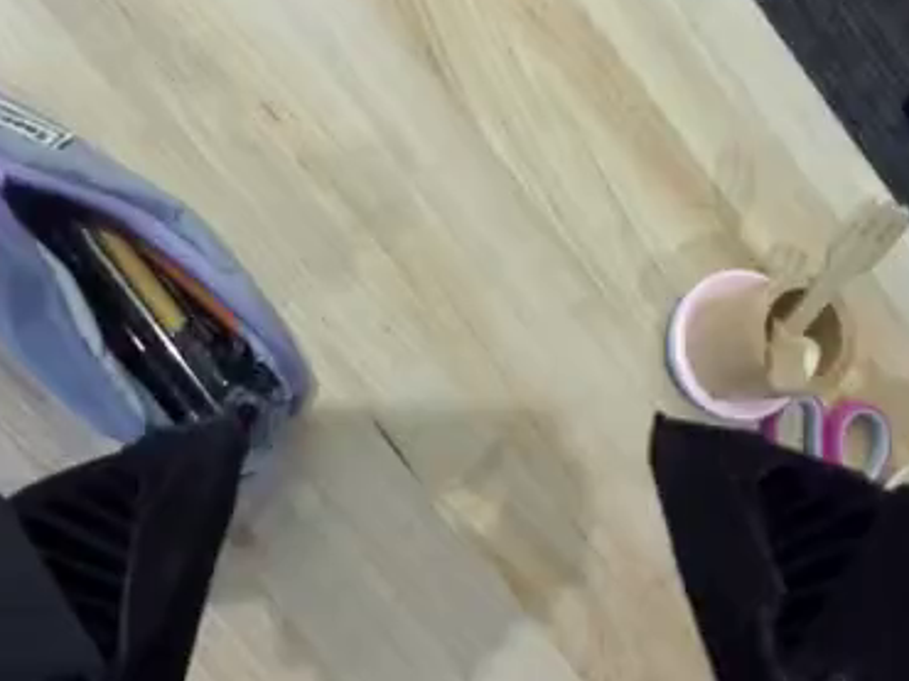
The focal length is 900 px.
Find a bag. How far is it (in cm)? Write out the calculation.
Pixel: (99, 279)
Endpoints: (1, 344), (136, 177)
Size in the image = sqrt((136 - 1)^2 + (344 - 177)^2) = 215 px
True size: about 8.7 cm
Distance = focal length * true size / size in the image = 900 * 8.7 / 215 = 36.4 cm
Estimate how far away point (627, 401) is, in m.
0.477
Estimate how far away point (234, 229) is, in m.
0.440
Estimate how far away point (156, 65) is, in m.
0.437
